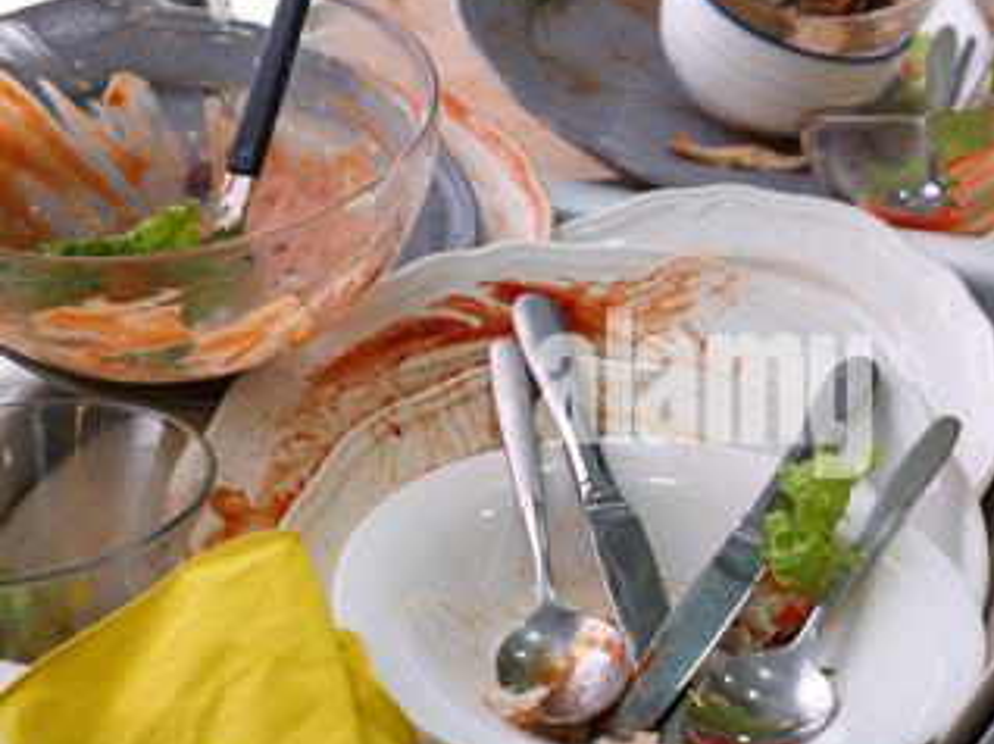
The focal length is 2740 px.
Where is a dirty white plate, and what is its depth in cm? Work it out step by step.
Location: (667, 301)
Opposite edges: (235, 382), (979, 314)
Apparent span = √((979 − 235)² + (382 − 314)²) = 747 px
Physical span ≈ 27.4 cm
Distance from the camera = focal length × physical span ÷ apparent span = 2740 × 27.4 ÷ 747 = 100.5 cm
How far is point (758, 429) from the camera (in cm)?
97.1
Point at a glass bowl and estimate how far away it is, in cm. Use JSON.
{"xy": [948, 160], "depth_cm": 113.6}
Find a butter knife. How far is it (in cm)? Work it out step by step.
Location: (732, 567)
Opposite edges: (626, 733), (867, 361)
Apparent span = √((867 − 626)² + (733 − 361)²) = 443 px
Physical span ≈ 14.1 cm
Distance from the camera = focal length × physical span ÷ apparent span = 2740 × 14.1 ÷ 443 = 87.2 cm
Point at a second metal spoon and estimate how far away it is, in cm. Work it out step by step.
Location: (551, 626)
Opposite edges: (498, 342), (576, 720)
Apparent span = √((576 − 498)² + (720 − 342)²) = 386 px
Physical span ≈ 12.2 cm
Distance from the camera = focal length × physical span ÷ apparent span = 2740 × 12.2 ÷ 386 = 86.6 cm
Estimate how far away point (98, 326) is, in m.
0.91
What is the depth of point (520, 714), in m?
0.85
